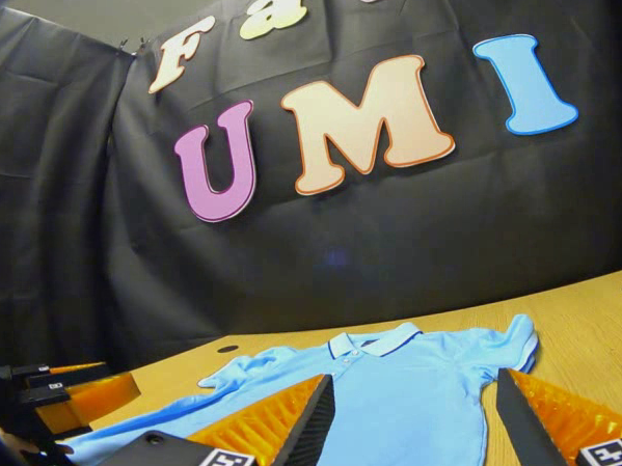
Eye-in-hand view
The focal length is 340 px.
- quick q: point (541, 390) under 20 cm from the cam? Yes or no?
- Yes.
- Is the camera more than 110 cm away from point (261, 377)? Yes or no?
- No.
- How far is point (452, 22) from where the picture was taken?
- 61.9 cm or so.
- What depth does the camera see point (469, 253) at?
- 60.3 cm from the camera.
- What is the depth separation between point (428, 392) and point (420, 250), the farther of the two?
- My estimate is 35.8 cm.
